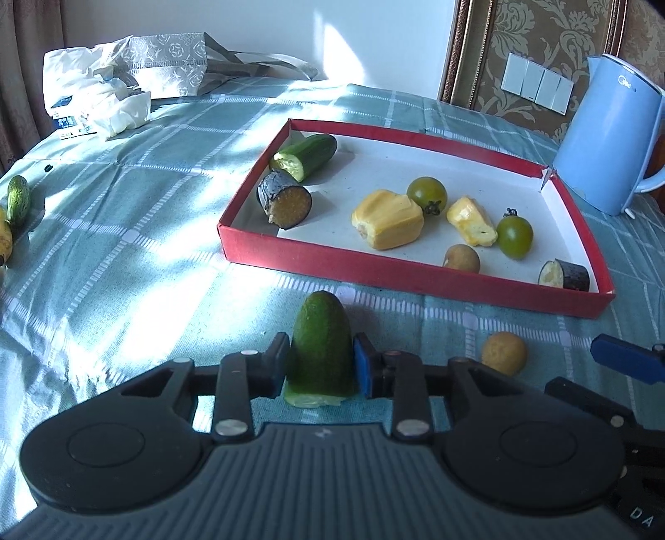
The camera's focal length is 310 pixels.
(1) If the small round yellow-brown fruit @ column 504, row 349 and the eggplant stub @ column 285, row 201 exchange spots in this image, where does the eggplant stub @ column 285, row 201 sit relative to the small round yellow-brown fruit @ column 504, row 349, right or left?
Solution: Right
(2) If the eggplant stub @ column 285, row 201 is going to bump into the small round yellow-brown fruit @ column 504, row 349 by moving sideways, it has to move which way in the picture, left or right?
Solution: Right
